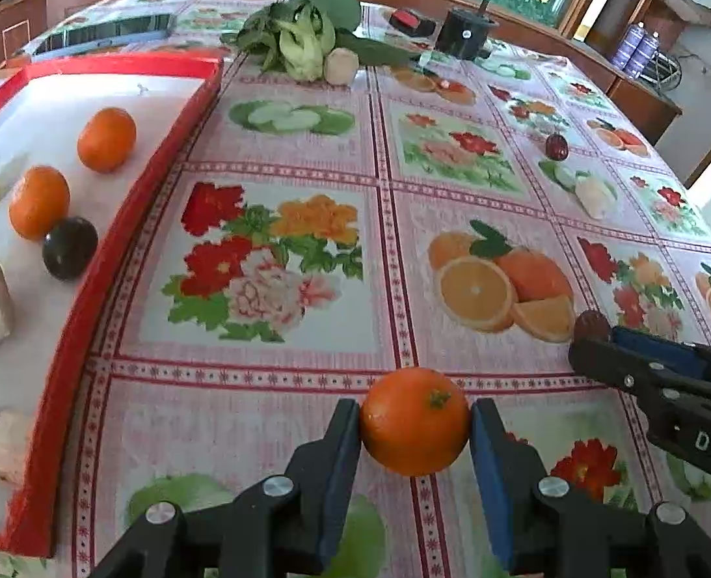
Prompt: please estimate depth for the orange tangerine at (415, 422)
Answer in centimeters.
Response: Around 10.2 cm

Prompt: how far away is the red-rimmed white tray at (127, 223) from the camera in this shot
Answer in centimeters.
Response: Around 14.7 cm

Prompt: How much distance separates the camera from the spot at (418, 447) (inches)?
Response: Around 4.0 in

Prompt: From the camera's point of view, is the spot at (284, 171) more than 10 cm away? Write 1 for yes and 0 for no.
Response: 1

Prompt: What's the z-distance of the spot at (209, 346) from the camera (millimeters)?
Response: Around 146 mm

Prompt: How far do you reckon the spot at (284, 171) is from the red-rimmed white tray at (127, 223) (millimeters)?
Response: Around 96 mm

